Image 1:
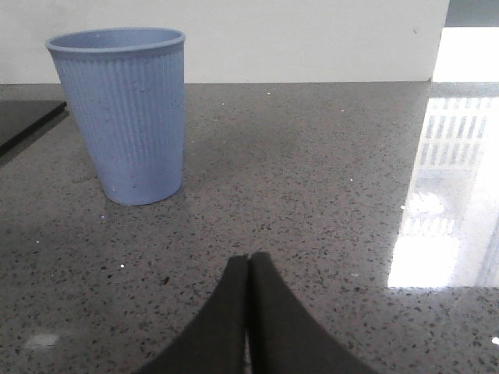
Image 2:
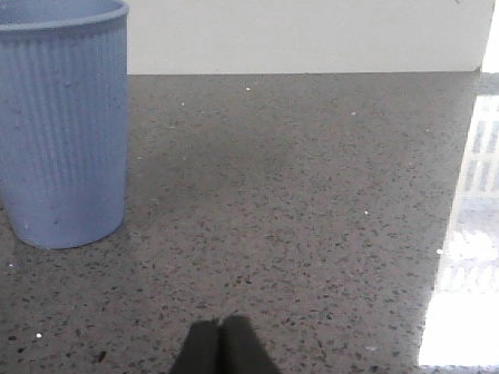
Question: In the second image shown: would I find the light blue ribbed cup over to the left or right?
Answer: left

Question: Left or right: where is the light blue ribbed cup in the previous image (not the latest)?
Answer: left

